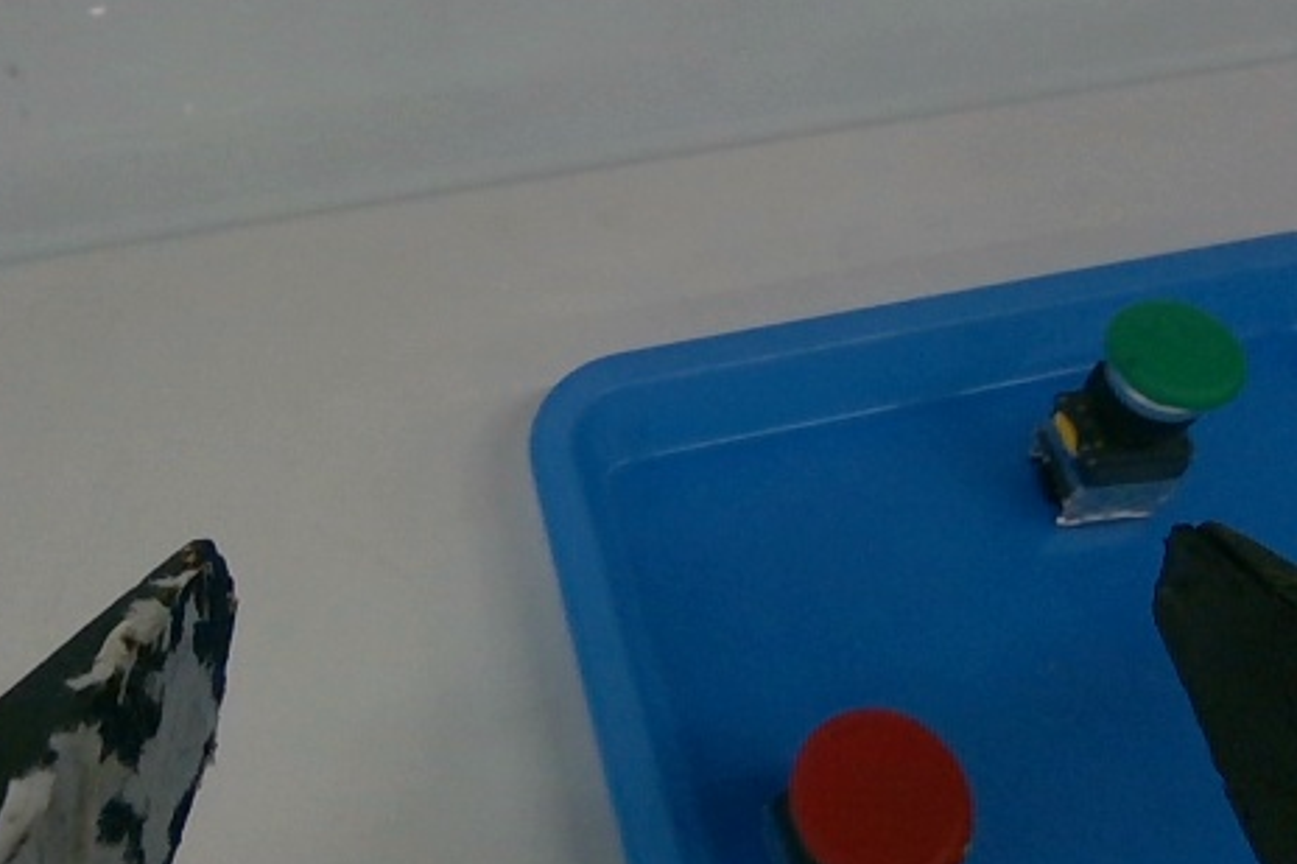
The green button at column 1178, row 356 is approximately 0.039 metres in width.
